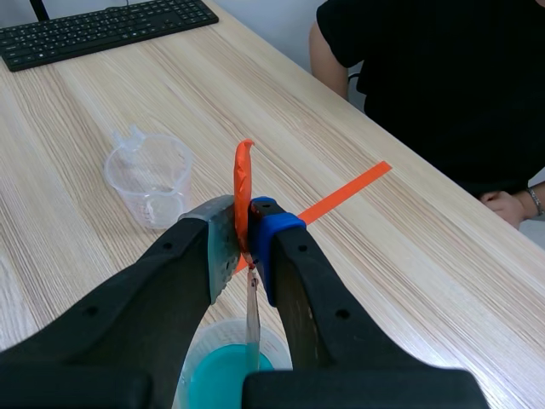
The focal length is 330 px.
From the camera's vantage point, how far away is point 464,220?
1.580ft

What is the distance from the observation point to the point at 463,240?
1.511 ft

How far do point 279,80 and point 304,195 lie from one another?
274mm

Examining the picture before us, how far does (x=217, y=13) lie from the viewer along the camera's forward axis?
29.98 inches

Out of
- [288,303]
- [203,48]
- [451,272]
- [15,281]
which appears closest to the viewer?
[288,303]

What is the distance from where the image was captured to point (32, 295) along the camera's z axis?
353 millimetres

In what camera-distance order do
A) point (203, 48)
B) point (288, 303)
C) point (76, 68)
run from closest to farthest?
point (288, 303), point (76, 68), point (203, 48)

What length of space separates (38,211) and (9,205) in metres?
0.038

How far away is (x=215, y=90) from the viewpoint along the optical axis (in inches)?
23.34

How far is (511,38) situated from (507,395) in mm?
493

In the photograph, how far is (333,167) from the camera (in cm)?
51.5

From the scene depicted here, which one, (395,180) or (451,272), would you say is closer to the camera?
(451,272)

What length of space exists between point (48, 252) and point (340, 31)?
622mm

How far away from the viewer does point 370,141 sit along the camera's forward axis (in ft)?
1.835

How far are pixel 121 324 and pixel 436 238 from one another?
0.466m

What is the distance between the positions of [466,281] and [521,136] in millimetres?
341

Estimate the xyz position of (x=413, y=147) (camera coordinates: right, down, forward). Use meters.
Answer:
(0.292, -0.119, 0.716)

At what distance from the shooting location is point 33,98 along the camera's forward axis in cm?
53.0

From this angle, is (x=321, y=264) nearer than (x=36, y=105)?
Yes

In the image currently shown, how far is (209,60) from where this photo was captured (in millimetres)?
647

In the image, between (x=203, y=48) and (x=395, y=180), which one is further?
(x=203, y=48)

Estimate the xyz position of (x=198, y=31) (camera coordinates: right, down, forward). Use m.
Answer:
(-0.169, -0.367, 0.706)

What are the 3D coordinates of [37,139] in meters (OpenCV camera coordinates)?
(-0.353, -0.093, 0.482)
